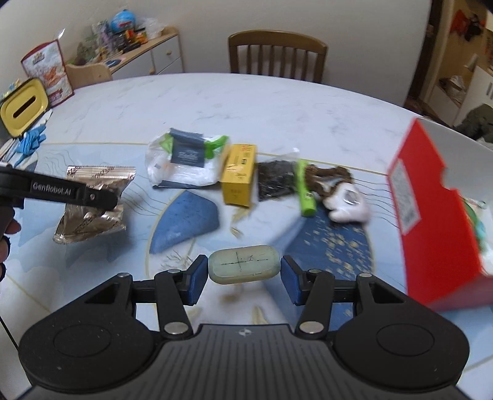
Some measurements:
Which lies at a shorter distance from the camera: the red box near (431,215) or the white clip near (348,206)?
The red box, by the look of it.
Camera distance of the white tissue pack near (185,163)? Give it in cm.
Estimated at 27.2 cm.
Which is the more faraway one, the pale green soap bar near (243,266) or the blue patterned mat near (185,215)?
The blue patterned mat is further.
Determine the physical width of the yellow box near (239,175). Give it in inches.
1.4 in wide.
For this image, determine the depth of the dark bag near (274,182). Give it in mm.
The depth is 266 mm.
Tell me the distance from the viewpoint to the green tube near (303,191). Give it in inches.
Roughly 10.3 in from the viewpoint.
